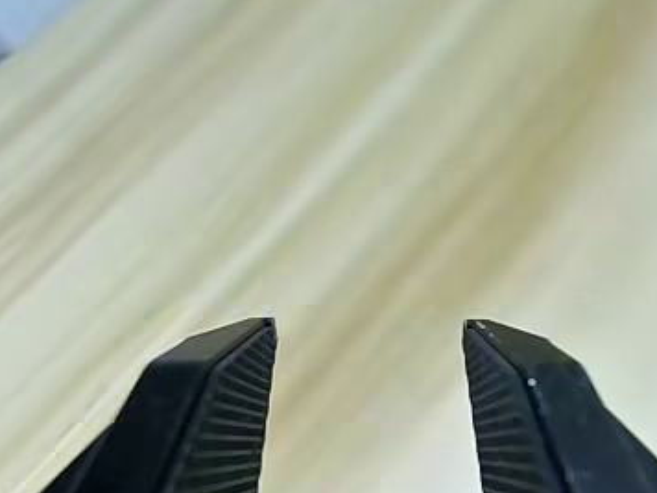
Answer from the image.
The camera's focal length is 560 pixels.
Find the distance between the surface at column 58, row 165 and the camera.
Options: 19.1 inches | 83.1 inches | 39.8 inches

19.1 inches

Identify whichever of the surface at column 124, row 39 and the surface at column 246, row 466 lies farther from the camera.
Options: the surface at column 246, row 466 | the surface at column 124, row 39

the surface at column 124, row 39

For this image, is the camera closer to the surface at column 366, row 229 or not, when compared with the surface at column 477, row 368?
Options: Yes | No

No

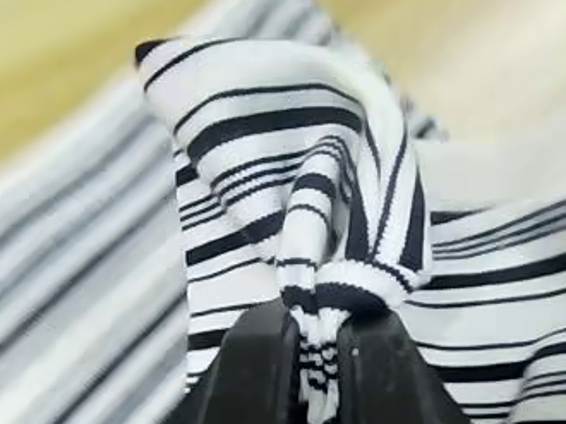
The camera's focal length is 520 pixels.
Find the distance between the surface at column 47, row 421 and the camera.
Options: 2.5 inches | 4.5 inches

4.5 inches

Identify whichever of the surface at column 182, row 369 and the surface at column 102, row 124 lies farther from the camera.
Options: the surface at column 182, row 369 | the surface at column 102, row 124

the surface at column 102, row 124

For this image, is the camera closer to the surface at column 69, row 383 or not, when compared with the surface at column 124, row 105?
Options: No | Yes

Yes

